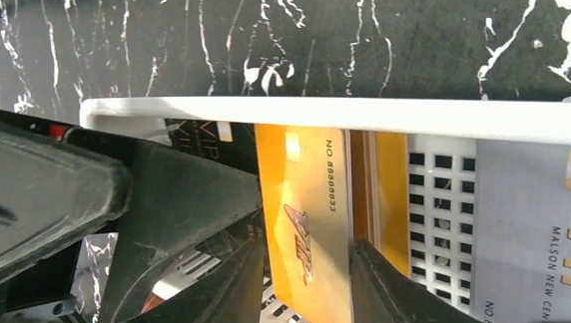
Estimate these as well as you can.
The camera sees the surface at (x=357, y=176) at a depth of 6 in.
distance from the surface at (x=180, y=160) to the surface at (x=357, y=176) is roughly 4 in
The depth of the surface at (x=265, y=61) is 8 in.
